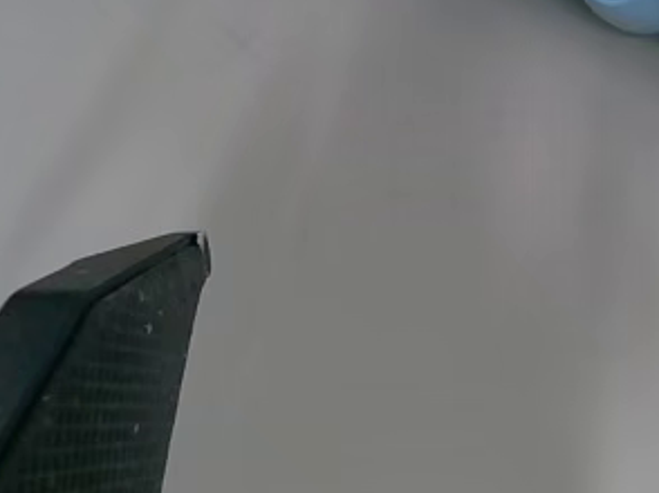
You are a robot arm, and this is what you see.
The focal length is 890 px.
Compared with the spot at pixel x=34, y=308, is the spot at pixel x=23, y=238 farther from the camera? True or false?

True

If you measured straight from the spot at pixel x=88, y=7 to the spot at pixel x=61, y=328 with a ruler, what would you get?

~0.182 meters

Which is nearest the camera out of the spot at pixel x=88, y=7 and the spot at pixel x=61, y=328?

The spot at pixel x=61, y=328

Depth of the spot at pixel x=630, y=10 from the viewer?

~0.207 meters

